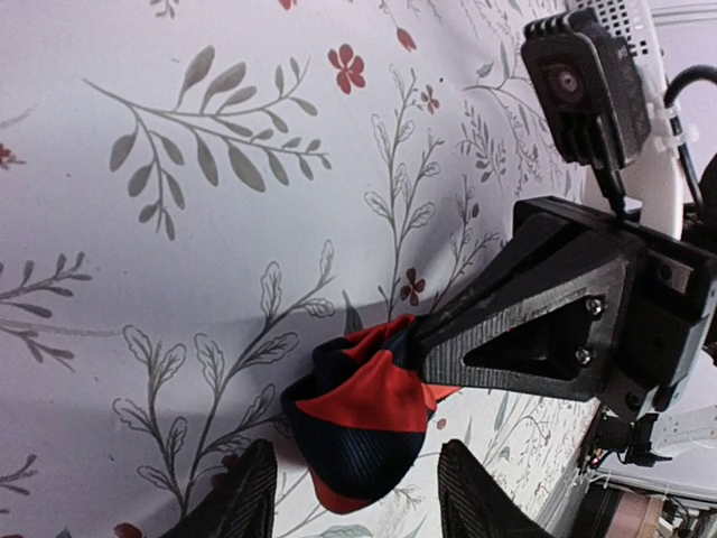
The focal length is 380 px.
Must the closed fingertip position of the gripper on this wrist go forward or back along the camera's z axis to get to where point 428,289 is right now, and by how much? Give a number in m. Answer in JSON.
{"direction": "forward", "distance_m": 0.051}

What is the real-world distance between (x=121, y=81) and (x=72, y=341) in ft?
0.182

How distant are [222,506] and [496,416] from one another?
18.5 centimetres

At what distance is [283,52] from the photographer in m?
0.094

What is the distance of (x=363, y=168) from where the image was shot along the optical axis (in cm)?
11.8

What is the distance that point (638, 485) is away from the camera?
619mm

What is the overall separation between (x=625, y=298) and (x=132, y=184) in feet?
0.491

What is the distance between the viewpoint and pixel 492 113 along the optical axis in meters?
0.183

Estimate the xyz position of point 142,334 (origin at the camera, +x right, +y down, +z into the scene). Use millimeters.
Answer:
(-46, 15, 73)

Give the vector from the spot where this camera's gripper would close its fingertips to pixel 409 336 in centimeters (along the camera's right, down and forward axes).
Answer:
(1.7, -2.9, 2.5)

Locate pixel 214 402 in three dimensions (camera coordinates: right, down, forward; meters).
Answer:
(-0.034, 0.034, 0.085)

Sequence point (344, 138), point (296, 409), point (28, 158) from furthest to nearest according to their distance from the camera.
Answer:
point (344, 138)
point (296, 409)
point (28, 158)

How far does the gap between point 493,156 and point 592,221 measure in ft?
0.231

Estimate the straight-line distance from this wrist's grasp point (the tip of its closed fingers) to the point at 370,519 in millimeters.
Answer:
60

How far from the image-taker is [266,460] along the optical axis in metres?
0.085

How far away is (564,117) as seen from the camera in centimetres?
11.2

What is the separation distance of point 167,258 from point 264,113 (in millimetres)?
44

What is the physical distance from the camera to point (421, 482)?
0.152m

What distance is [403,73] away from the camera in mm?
131

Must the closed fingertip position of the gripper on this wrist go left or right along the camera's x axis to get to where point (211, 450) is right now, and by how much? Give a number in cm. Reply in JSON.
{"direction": "left", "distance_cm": 3.7}

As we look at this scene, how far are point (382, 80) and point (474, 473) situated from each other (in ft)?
0.400

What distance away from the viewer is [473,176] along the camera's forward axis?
168mm

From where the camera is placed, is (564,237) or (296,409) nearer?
(296,409)

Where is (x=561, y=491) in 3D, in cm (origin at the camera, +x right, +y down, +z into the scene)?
(29.0, 32.0, 41.8)

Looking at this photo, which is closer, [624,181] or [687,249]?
[687,249]

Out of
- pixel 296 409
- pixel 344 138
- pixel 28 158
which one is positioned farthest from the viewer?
pixel 344 138
